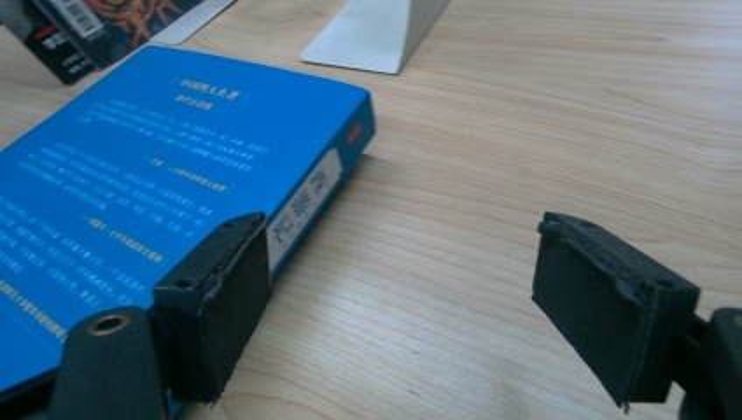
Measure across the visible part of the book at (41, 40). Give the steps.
Physical size: about 2.7 cm
Edges: (32, 50), (55, 27)
Size in the image = sqrt((55 - 32)^2 + (50 - 27)^2) = 33 px
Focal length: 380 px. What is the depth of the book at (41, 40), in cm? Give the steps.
Distance = focal length * physical size / size in the image = 380 * 2.7 / 33 = 31.1 cm
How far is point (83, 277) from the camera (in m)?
0.140
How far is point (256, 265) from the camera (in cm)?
8.4
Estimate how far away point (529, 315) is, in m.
0.149
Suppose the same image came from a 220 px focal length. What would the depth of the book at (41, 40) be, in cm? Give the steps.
Distance = focal length * physical size / size in the image = 220 * 2.7 / 33 = 18.0 cm
